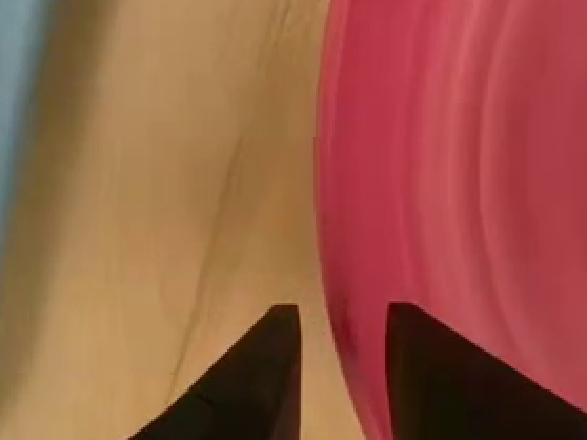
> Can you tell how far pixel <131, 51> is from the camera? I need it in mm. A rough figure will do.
135 mm.
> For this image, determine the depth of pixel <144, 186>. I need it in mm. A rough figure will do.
Roughly 140 mm from the viewpoint.
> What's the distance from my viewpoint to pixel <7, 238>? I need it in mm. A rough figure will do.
About 142 mm.
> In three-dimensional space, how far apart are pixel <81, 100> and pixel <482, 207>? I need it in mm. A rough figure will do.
I'd say 84 mm.
